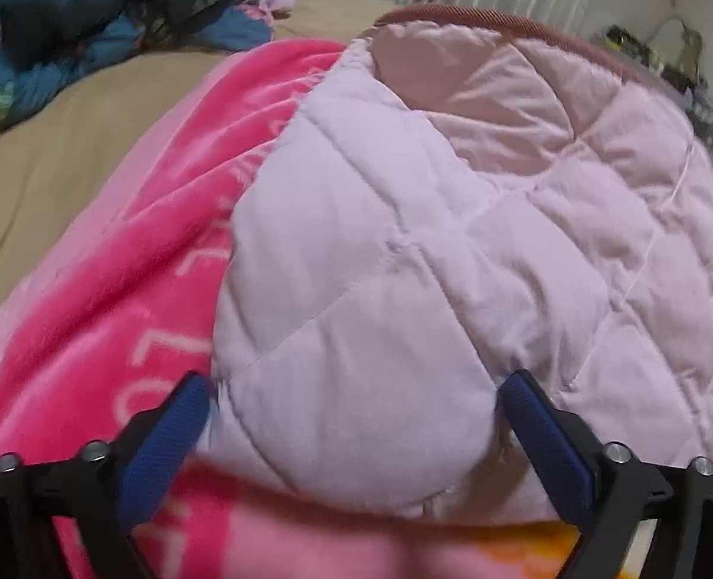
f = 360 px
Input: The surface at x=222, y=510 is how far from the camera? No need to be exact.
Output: 12 cm
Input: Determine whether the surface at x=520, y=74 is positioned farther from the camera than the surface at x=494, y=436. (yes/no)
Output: Yes
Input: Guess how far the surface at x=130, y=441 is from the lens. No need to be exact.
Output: 7 cm
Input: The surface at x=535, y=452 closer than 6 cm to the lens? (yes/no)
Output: No
